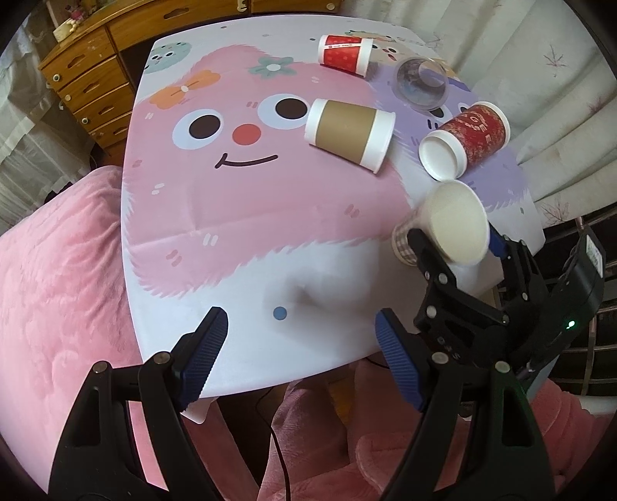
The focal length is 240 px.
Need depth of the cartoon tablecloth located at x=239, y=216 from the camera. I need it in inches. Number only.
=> 9.2
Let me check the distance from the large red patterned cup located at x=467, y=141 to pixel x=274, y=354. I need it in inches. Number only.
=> 12.6
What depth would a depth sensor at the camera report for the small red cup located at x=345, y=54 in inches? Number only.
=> 10.4
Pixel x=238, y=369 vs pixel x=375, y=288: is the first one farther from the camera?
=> No.
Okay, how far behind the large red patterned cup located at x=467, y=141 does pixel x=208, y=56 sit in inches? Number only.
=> 3.2
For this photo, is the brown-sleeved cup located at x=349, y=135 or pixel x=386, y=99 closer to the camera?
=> brown-sleeved cup located at x=349, y=135
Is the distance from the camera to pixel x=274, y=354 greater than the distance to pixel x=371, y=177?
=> No.
